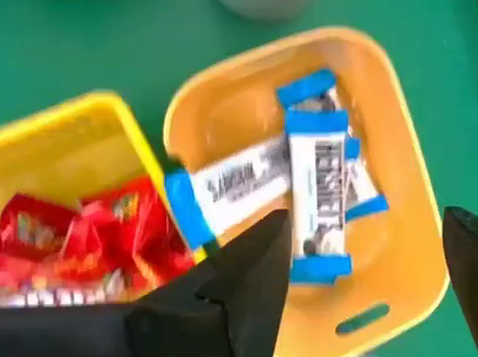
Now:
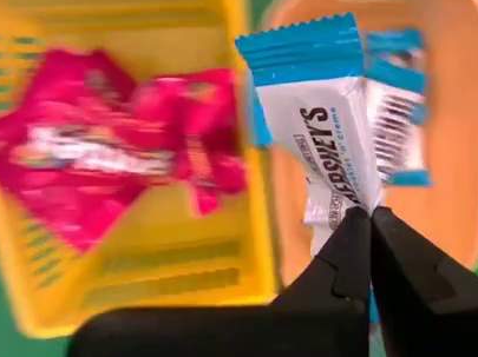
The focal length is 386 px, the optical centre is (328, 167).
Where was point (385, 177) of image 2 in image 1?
[337, 219]
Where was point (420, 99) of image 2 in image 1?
[349, 134]
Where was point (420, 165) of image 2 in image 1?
[373, 192]
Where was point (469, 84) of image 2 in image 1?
[386, 110]
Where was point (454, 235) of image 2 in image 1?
[424, 252]
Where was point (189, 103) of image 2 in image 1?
[120, 221]
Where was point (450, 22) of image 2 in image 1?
[349, 59]
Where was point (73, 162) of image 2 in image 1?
hidden
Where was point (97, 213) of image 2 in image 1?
hidden
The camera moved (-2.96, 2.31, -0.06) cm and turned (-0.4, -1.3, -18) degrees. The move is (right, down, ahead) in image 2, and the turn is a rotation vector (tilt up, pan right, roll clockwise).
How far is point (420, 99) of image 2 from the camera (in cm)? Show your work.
Match in image 1: (349, 134)
Lens distortion: small
Without the rotation = (349, 134) rotated by (0.4, 1.3, 18) degrees = (367, 141)
Parallax in x = 367 − 420 = -53 px
Pixels from centre = 367 − 328 = 39 px
Depth = (focal length × move right − pixels from centre × move ahead) / parallax = (386 × (-2.96) − 39 × (-0.06)) / (-53) = (-1142.56 − (-2.34)) / (-53) = -1140.22 / (-53) = 21.5 cm
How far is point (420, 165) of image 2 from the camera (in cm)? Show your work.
Match in image 1: (373, 192)
Lens distortion: small
Without the rotation = (373, 192) rotated by (0.4, 1.3, 18) degrees = (372, 203)
Parallax in x = 372 − 420 = -48 px
Pixels from centre = 372 − 328 = 44 px
Depth = (focal length × move right − pixels from centre × move ahead) / parallax = (386 × (-2.96) − 44 × (-0.06)) / (-48) = (-1142.56 − (-2.64)) / (-48) = -1139.92 / (-48) = 23.7 cm
